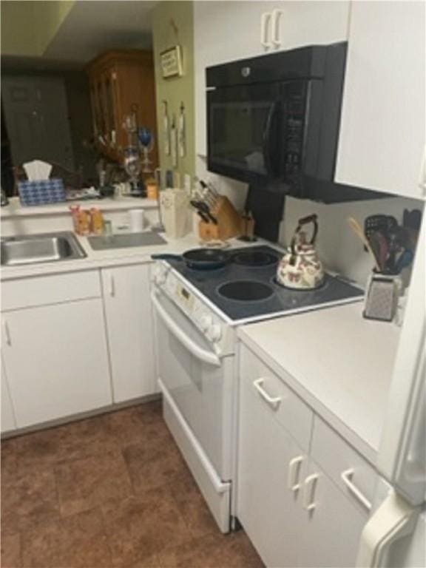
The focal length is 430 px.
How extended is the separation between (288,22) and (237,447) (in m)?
1.35

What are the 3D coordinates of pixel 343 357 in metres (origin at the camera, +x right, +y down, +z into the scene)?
(0.34, 0.19, 1.10)

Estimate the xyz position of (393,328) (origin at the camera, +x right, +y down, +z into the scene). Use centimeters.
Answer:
(53, 13, 126)

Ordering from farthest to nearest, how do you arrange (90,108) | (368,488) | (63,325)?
(90,108) → (63,325) → (368,488)

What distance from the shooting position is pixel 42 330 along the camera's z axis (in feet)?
6.30

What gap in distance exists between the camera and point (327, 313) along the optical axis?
1.35 metres

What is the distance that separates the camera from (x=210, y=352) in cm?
135

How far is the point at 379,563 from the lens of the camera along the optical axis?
1.87 ft

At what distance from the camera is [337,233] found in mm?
1655

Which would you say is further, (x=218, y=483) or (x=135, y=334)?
(x=135, y=334)

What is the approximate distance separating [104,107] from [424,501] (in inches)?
157

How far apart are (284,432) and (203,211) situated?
48.9 inches

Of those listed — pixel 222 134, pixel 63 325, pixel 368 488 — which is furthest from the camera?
pixel 63 325

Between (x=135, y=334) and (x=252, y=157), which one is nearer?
(x=252, y=157)

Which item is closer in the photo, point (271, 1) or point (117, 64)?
point (271, 1)

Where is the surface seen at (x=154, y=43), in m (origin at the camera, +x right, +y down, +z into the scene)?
(-0.35, -1.43, 2.54)

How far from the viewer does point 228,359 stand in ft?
4.26

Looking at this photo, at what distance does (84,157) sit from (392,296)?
498 cm

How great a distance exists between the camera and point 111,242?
2160 mm

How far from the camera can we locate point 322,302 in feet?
4.63

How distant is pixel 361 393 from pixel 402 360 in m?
0.47

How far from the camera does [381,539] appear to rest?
553mm

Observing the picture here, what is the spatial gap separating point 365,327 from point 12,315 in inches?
56.8
